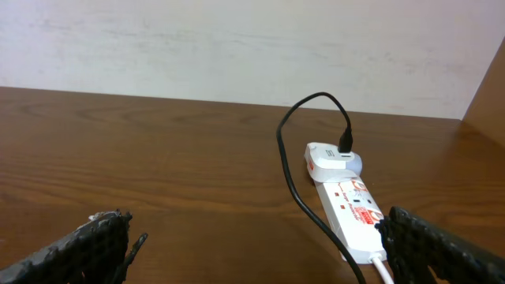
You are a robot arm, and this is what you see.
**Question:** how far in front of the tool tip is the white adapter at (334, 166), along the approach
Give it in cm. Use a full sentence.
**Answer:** Along where the gripper points, the separation between its tips and the white adapter is 22.6 cm.

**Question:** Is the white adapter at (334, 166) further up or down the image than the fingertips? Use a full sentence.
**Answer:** The white adapter at (334, 166) is further up in the image.

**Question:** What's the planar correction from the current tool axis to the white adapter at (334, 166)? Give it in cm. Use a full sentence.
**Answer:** The in-plane displacement from the gripper axis to the white adapter at (334, 166) amounts to 11.1 cm to the right and 10.3 cm down.

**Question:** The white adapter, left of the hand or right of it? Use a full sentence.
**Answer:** In the photo, the white adapter is found to the right of the gripper.

